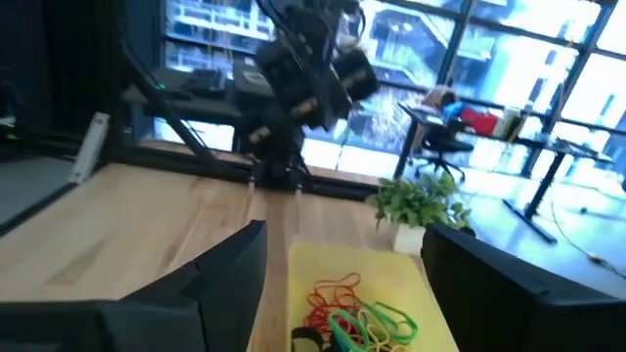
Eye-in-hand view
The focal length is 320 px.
### Give the horizontal offset in the image from the fingertips to the yellow bin near (392, 285).
(A) left: 10.3 centimeters
(B) right: 10.3 centimeters
B

### How far does the hand have to reach forward to get level with the yellow bin near (392, 285)?
(A) 29.9 centimeters
(B) 16.2 centimeters
A

